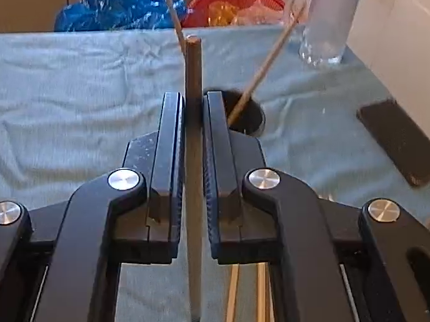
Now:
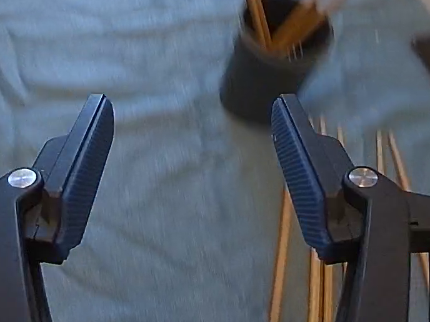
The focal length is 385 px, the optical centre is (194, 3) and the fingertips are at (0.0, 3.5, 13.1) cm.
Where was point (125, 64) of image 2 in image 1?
[102, 149]
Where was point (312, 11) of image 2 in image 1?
[246, 102]
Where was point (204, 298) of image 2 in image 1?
out of view
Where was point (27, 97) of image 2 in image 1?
[22, 178]
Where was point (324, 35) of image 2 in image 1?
[258, 118]
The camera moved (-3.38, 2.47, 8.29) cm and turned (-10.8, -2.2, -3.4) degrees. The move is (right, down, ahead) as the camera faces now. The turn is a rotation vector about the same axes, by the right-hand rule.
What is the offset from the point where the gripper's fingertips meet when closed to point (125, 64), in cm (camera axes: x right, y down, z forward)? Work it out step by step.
Same point in image 1: (102, 149)
Lens distortion: too large to triangulate
Depth ≈ 38.2 cm
Right of the camera ≈ -6.9 cm
Down from the camera ≈ 6.2 cm
From the fingertips = (right, down, depth) - fingertips = (-6.9, 6.2, 38.2) - (0.0, 3.5, 13.1) = (-6.9, 2.7, 25.1) cm
Is that point where the fingertips would close? no
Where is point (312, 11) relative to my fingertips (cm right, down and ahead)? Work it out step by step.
Same point in image 1: (246, 102)
Lens distortion: small
With the camera's turn undone = (246, 102) rotated by (10.8, 2.2, 3.4) degrees = (256, 31)
Disparity in x = 256 - 312 = -56 px
Pixels from centre = 256 - 194 = 62 px
Depth = (focal length × move right - pixels from centre × move ahead) / disparity = (385 × (-3.38) - 62 × 8.29) / (-56) = (-1301.3 - 513.98) / (-56) = -1815.28 / (-56) = 32.4 cm
Right of the camera ≈ 10.2 cm
Down from the camera ≈ 0.7 cm
From the fingertips = (right, down, depth) - fingertips = (10.2, 0.7, 32.4) - (0.0, 3.5, 13.1) = (10.2, -2.8, 19.3) cm
Is that point where the fingertips would close? no
